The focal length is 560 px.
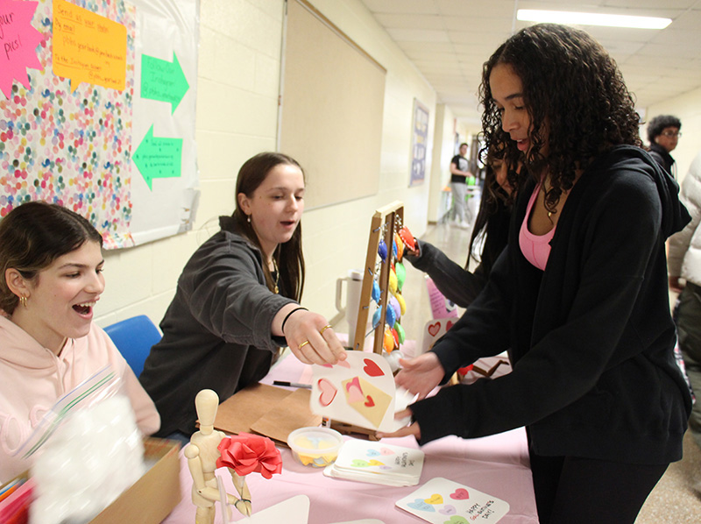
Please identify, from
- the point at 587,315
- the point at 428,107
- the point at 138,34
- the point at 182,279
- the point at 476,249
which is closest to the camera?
the point at 587,315

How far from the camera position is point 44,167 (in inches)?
60.7

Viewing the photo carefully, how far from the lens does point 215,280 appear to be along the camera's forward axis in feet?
4.42

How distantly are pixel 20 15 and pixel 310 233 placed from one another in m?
2.56

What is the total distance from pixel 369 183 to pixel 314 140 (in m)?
1.91

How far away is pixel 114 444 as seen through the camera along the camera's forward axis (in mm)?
797

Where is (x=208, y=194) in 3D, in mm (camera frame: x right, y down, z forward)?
(-630, -302, 2514)

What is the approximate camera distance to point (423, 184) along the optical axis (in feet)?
34.3

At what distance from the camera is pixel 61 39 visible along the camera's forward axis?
5.07ft

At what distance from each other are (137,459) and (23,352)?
0.48m

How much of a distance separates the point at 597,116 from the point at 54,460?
108cm

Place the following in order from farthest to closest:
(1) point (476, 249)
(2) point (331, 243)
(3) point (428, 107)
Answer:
(3) point (428, 107), (2) point (331, 243), (1) point (476, 249)

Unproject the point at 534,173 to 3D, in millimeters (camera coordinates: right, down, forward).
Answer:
(394, -191, 1213)

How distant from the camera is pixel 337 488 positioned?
110 cm

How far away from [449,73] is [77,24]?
24.7 feet

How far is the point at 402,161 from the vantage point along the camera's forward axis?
7.72m

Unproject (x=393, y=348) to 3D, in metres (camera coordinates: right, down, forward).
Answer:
(0.13, 0.25, 1.64)

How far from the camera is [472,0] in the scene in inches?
177

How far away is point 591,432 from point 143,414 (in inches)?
34.8

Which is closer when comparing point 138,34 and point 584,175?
point 584,175

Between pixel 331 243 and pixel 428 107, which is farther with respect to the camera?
pixel 428 107

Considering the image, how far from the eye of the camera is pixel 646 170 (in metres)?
1.04

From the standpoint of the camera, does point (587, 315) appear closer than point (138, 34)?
Yes
